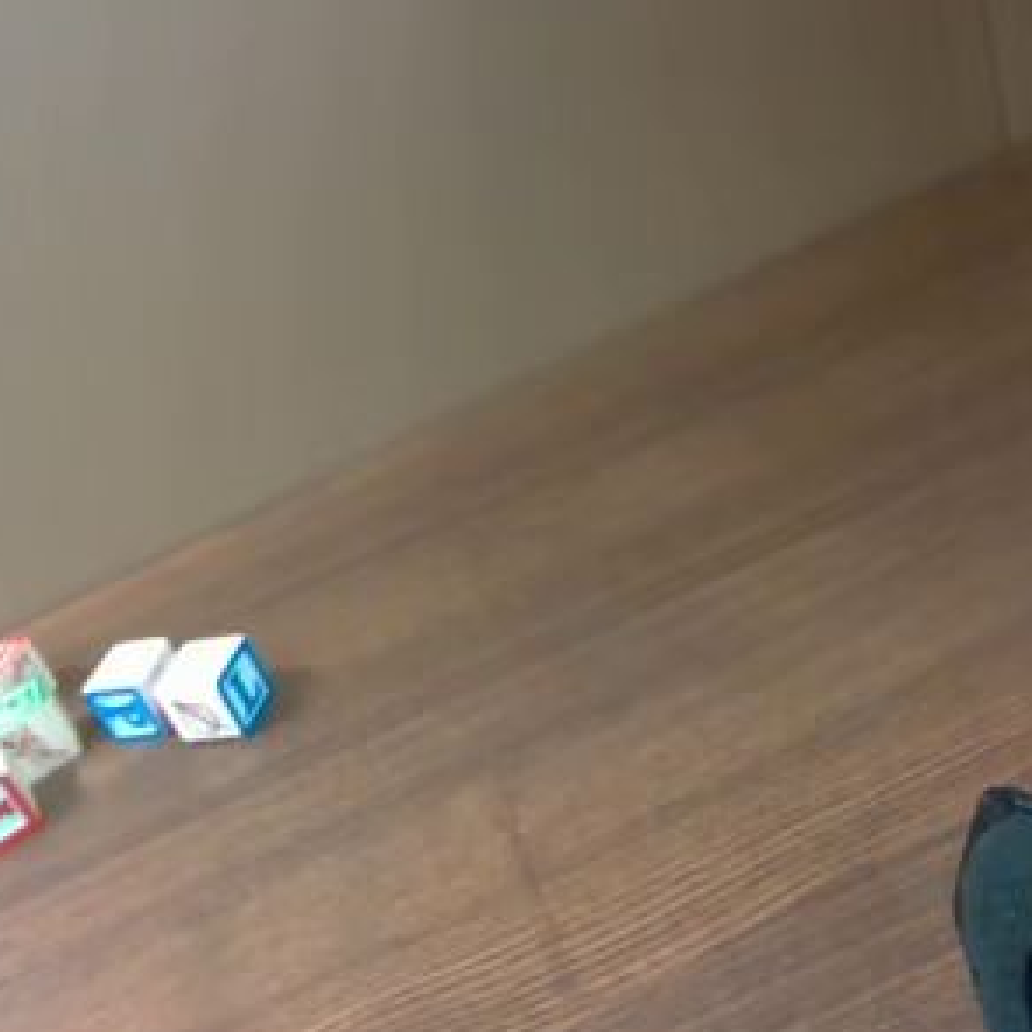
Depth of the blue-edged cube at 218,690 from the viewer?
Answer:
445 millimeters
Ignore everything else; how wide is the blue-edged cube at 218,690?
Answer:
44 millimeters
